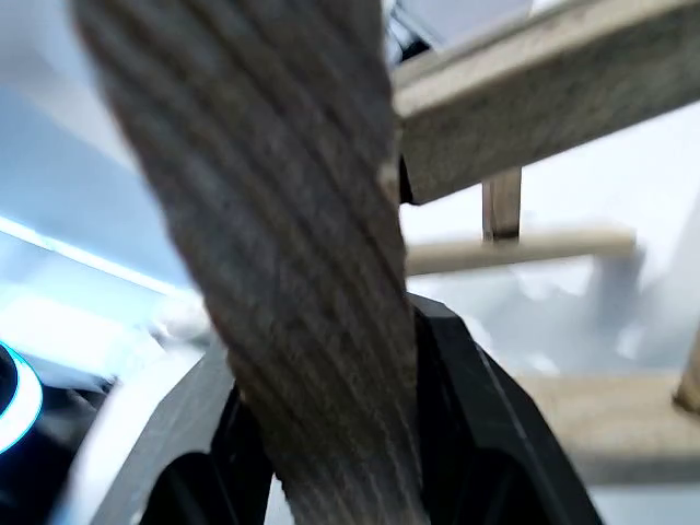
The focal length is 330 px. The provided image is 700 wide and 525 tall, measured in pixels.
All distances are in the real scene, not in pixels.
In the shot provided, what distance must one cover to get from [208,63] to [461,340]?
2.45 inches

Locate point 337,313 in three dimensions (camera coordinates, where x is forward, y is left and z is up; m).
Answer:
(0.056, 0.002, -0.005)

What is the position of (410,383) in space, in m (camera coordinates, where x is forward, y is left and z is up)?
(0.061, -0.012, -0.018)

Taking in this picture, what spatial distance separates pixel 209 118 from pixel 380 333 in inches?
1.72

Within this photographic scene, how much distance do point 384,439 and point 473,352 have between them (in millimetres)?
23

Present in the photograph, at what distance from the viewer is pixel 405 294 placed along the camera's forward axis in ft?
0.188

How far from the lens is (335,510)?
0.225 ft

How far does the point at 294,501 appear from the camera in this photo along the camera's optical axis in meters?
0.068

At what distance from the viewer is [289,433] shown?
0.062 metres

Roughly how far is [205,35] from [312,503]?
0.275 feet

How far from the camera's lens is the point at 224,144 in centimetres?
5.2

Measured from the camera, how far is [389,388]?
6.0 cm

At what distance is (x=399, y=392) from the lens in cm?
6.1

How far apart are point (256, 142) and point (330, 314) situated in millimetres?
30

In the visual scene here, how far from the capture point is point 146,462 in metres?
0.056

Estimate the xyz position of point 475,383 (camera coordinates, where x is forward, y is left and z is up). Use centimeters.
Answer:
(5.7, -2.2, -1.7)

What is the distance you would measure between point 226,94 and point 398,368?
2.06 inches

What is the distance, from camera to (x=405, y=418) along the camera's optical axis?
0.204ft
